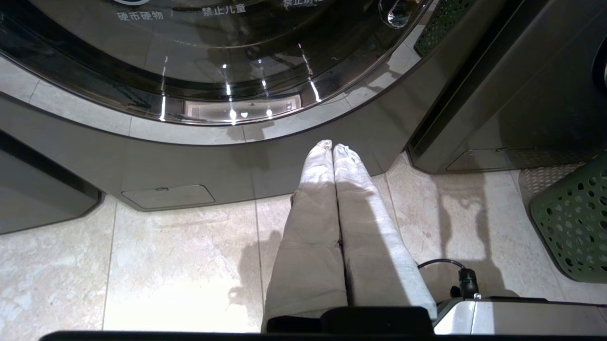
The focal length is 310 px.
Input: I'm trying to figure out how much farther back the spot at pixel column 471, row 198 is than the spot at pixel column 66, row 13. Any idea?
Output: 50.9 centimeters
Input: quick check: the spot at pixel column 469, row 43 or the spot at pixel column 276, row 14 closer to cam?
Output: the spot at pixel column 276, row 14
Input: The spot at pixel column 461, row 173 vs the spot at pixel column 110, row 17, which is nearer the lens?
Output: the spot at pixel column 110, row 17
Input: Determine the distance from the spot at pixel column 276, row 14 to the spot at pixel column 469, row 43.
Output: 26.4 centimeters
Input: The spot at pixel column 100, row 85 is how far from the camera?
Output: 34.2 centimeters
